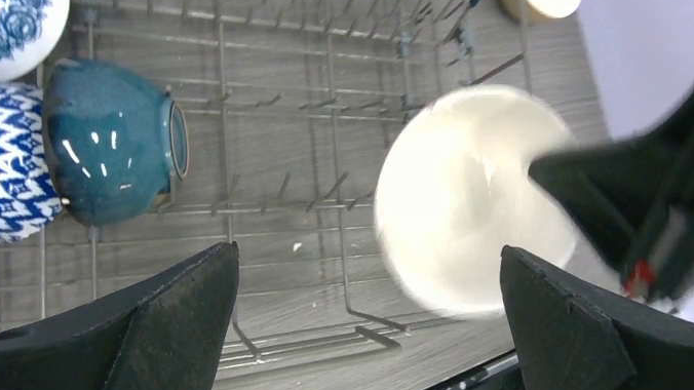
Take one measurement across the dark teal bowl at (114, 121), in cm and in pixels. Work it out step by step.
Real size ≈ 10.9 cm
Opposite edges: (111, 64), (120, 221)
Size in the image = √((120 - 111)² + (221 - 64)²) = 157 px
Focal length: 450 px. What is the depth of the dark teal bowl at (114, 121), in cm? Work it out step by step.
Depth = focal length × real size / size in the image = 450 × 10.9 / 157 = 31.2 cm
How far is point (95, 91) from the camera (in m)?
0.286
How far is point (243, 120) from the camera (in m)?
0.455
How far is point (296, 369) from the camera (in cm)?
44.1
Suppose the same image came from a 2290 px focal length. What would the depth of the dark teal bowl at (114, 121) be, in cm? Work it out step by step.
Depth = focal length × real size / size in the image = 2290 × 10.9 / 157 = 159.0 cm
